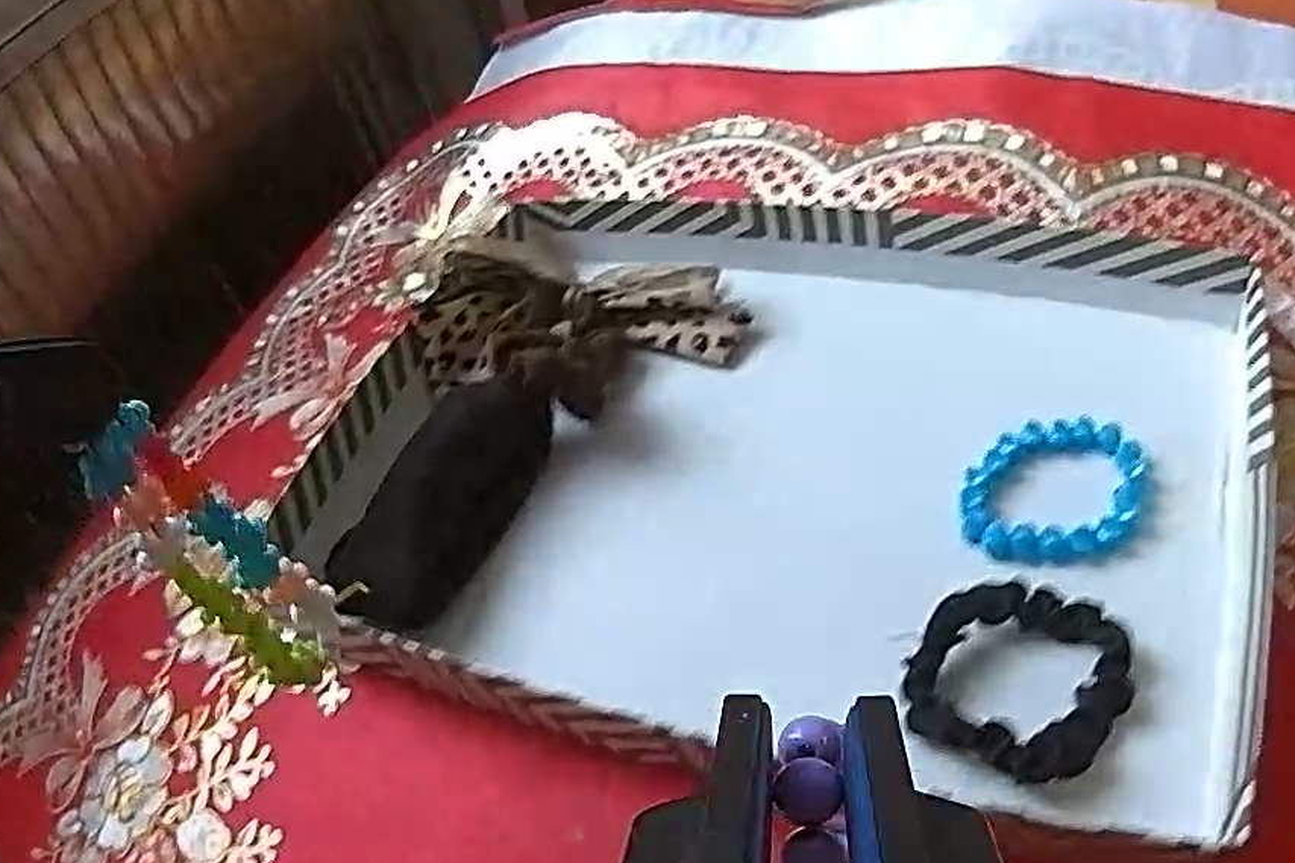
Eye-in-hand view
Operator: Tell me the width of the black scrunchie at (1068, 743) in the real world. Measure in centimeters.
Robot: 5.9 centimeters
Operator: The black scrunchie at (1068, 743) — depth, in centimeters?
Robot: 23.3 centimeters
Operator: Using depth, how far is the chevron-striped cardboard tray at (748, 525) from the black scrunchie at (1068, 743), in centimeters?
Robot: 13.1 centimeters
